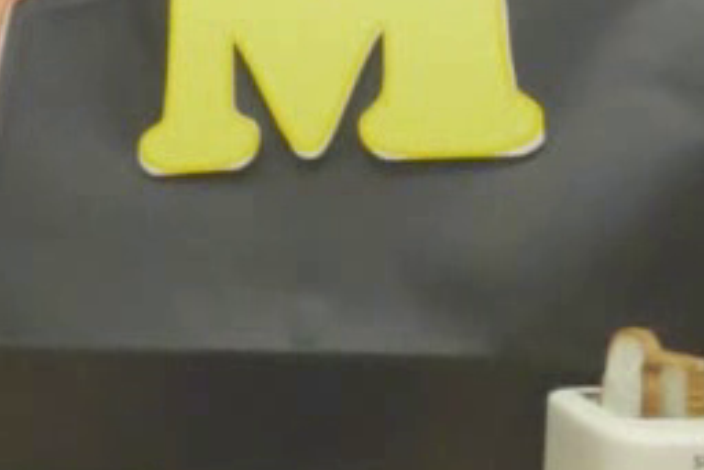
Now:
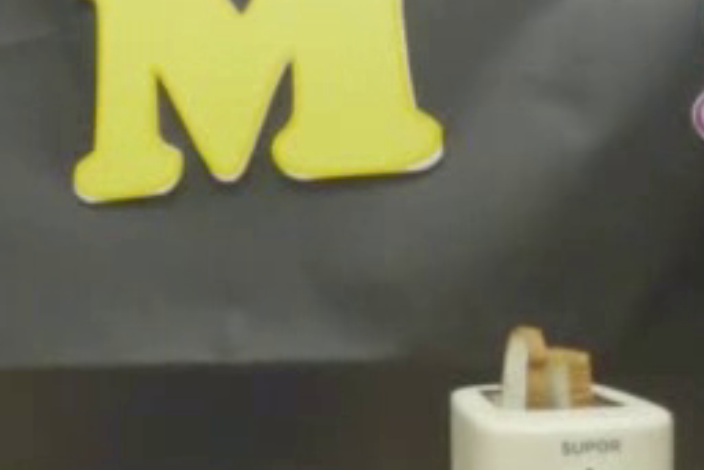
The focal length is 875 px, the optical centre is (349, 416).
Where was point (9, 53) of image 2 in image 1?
[71, 15]
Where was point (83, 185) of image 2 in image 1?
[149, 157]
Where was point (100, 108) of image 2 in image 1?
[171, 76]
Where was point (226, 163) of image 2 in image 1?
[308, 139]
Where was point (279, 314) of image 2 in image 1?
[360, 303]
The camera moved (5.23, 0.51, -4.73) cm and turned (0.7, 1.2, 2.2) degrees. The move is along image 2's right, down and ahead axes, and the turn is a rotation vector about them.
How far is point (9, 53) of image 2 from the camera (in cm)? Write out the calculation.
Same point in image 1: (71, 15)
Lens distortion: too large to triangulate
Estimated depth ~ 80.5 cm
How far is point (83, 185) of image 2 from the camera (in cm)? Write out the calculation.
Same point in image 1: (149, 157)
Lens distortion: too large to triangulate
Estimated depth ~ 80.0 cm
